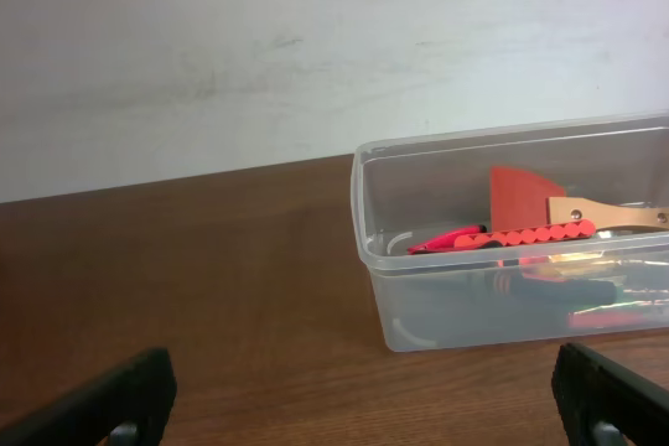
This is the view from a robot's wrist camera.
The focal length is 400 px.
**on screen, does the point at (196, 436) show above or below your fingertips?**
below

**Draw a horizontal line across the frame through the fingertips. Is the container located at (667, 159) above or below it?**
above

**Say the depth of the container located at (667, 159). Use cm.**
37.5

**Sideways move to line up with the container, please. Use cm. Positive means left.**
-28.3

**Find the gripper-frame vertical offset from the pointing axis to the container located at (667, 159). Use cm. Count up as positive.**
-3.8

